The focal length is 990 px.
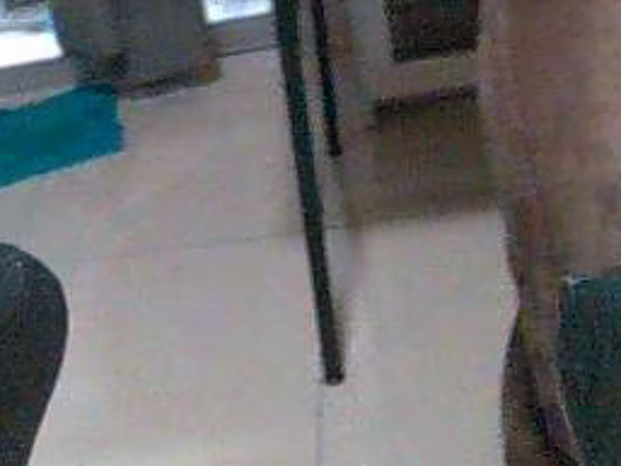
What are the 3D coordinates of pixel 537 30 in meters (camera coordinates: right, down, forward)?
(0.130, -0.117, 0.579)

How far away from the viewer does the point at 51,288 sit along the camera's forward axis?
0.308ft

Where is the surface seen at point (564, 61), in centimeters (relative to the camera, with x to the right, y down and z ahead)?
(14.1, -9.6, 56.4)

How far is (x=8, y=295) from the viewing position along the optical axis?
0.08 meters

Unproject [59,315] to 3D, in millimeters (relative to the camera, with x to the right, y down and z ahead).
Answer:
(-25, 8, 98)

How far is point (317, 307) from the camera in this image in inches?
46.09

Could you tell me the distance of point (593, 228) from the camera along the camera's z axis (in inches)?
21.44

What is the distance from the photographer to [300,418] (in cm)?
120.0

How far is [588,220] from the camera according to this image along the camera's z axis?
1.786 ft

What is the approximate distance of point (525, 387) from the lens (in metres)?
0.72

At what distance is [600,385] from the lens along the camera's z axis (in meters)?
0.10

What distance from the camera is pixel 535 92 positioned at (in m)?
0.56
